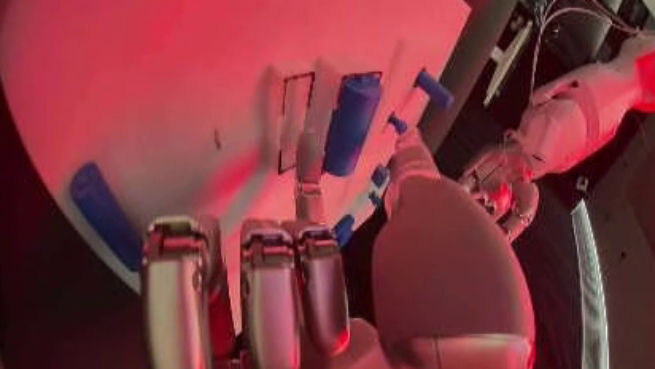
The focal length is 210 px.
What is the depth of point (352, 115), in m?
0.13
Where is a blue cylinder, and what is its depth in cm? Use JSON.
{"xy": [352, 124], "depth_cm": 13.4}
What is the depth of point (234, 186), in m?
0.12
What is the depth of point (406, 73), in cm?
20.0
